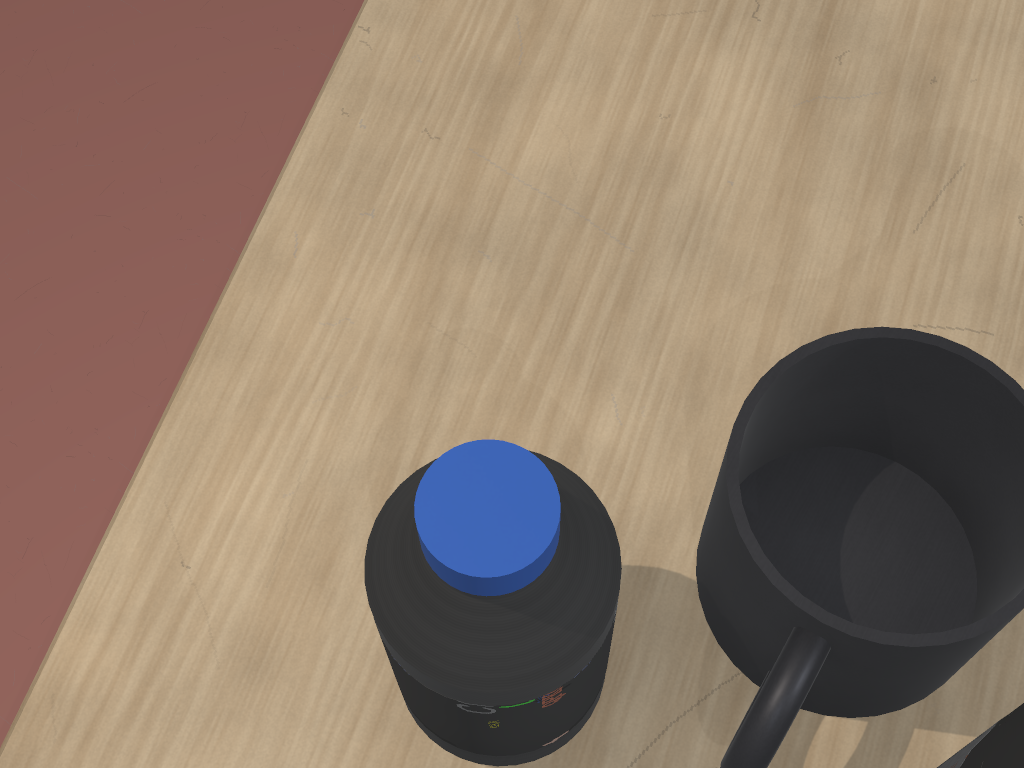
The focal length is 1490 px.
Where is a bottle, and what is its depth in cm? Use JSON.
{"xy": [495, 600], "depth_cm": 31.4}
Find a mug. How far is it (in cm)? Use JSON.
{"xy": [863, 528], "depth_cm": 43.0}
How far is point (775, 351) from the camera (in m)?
0.459
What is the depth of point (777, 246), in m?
0.474
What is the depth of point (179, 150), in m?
1.334
